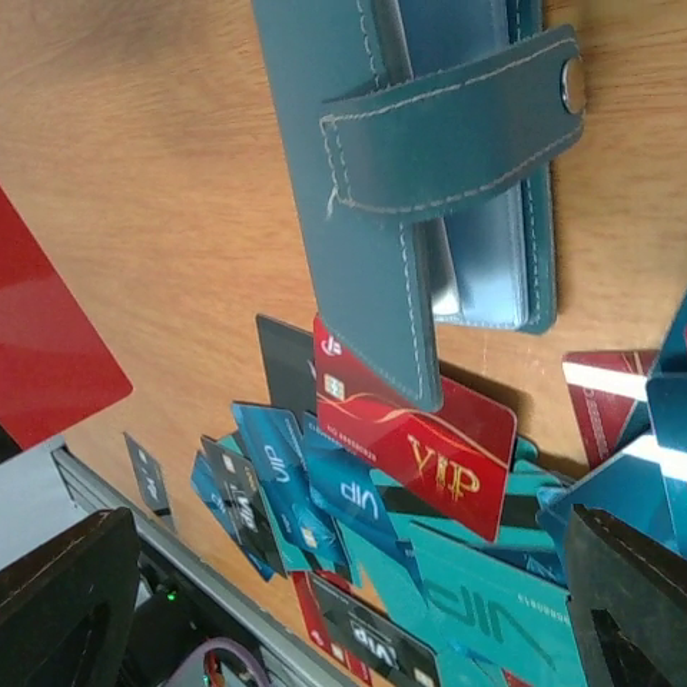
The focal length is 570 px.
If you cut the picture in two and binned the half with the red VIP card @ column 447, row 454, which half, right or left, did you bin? right
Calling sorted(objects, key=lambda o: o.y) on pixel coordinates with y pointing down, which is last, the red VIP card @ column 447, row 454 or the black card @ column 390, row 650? the black card
